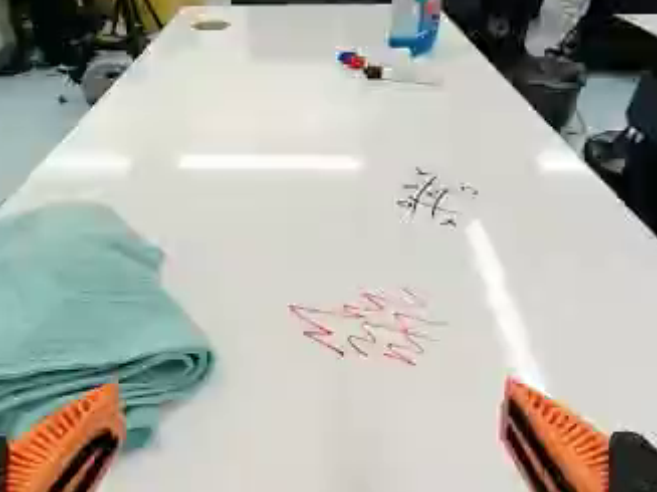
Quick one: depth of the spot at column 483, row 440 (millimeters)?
247
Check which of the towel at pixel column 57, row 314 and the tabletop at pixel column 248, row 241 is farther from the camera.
tabletop
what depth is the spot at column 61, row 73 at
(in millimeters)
3272
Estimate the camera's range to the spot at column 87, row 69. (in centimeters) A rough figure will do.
280
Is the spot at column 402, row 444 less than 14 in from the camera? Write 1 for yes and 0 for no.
1
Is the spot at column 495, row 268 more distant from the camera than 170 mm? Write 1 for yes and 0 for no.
1
